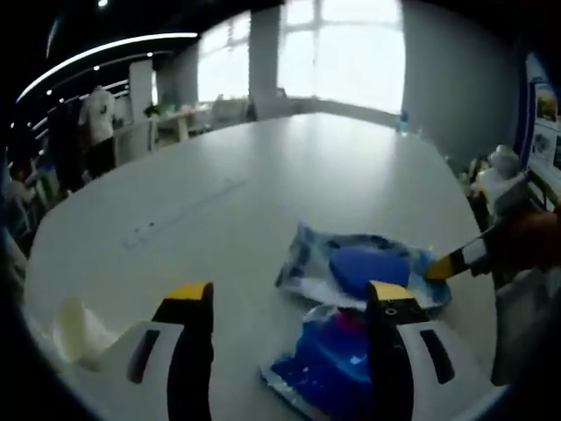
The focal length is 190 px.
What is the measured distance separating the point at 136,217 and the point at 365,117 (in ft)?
7.29

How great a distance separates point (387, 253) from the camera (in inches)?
8.52

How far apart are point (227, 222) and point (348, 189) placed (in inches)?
10.09

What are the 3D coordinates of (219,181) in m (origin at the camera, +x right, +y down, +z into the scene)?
(-0.156, -0.053, 0.400)

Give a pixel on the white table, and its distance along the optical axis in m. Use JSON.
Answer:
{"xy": [262, 175], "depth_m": 0.430}

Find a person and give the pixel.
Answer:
[96,114]

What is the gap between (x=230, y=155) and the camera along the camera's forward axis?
549 mm

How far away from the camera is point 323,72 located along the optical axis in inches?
73.43

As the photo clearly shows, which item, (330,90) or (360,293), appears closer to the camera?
(360,293)

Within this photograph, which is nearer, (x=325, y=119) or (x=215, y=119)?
(x=325, y=119)

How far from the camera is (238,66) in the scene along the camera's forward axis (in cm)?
250.7

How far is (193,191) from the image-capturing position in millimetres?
363

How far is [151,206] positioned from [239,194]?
0.648 feet

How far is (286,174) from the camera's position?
433 mm

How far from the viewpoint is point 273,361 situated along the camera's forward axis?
12.2 centimetres

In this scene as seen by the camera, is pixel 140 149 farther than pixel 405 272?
Yes

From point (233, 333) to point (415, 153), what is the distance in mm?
961

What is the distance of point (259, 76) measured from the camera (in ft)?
7.80

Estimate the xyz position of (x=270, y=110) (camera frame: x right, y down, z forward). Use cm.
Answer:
(-13.6, -73.3, 129.4)

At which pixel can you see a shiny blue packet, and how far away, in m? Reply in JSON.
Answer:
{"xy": [329, 360], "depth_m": 0.105}
